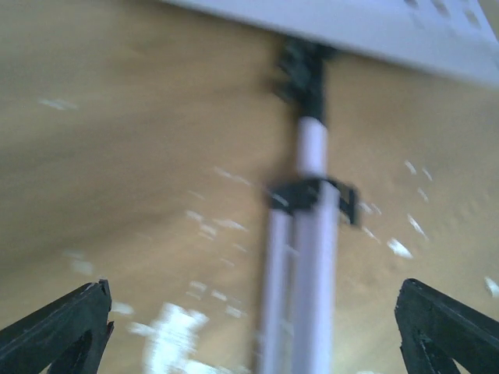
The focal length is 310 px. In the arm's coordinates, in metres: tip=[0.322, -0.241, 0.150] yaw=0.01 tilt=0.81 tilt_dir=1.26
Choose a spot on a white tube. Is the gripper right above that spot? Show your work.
White tube: pixel (313, 132)
Spot straight below the gripper: (189, 293)
Offset right in the picture ≈ 0.094 m
Offset up in the picture ≈ 0.130 m
Picture right, in the arm's axes = (cos(yaw), sin(yaw)) = (cos(0.01), sin(0.01)) = (1.000, 0.010)
Picture up, in the arm's axes = (-sin(yaw), cos(yaw)) = (-0.010, 1.000)
Move = offset right × picture right + offset up × picture up = 0.094 × (1.000, 0.010) + 0.130 × (-0.010, 1.000) = (0.093, 0.131) m
Target = tip + move = (0.322, -0.241) + (0.093, 0.131) = (0.415, -0.110) m
Distance to move = √(0.093² + 0.131²) = 0.161 m
Lined up (within 0.02 m)? 0.161 ≥ 0.02, so no
